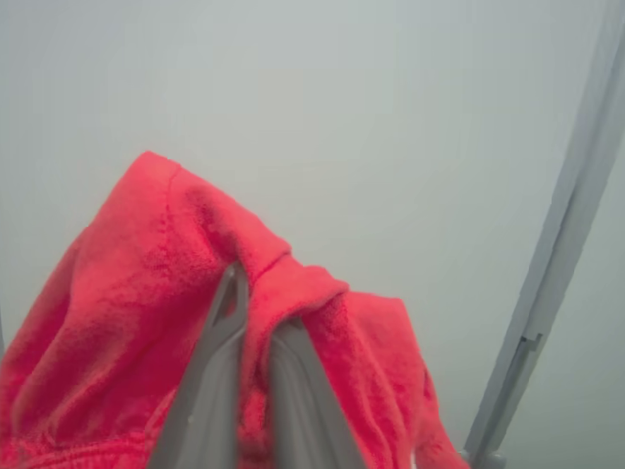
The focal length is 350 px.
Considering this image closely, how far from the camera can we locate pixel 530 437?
69.6 cm

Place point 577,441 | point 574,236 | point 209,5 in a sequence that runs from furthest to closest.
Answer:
1. point 577,441
2. point 574,236
3. point 209,5

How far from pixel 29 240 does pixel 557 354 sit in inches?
38.15

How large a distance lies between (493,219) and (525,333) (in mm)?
221

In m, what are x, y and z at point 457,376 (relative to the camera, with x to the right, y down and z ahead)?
(0.260, 0.257, 0.655)

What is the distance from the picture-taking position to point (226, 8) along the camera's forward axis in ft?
1.624

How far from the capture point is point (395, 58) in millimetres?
526

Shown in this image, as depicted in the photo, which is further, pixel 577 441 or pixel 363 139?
pixel 577 441

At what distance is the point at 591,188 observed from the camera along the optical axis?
1.953 feet

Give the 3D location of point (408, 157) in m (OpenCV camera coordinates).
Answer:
(0.144, -0.117, 0.562)

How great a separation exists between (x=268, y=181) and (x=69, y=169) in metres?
0.339

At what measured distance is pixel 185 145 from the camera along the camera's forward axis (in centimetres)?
53.5

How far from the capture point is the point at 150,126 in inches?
20.67

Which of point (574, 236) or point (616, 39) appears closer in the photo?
point (616, 39)

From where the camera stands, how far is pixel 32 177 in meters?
0.531

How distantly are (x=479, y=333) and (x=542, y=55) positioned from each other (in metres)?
0.438

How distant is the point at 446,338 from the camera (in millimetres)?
638

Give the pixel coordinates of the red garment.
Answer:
(124, 316)
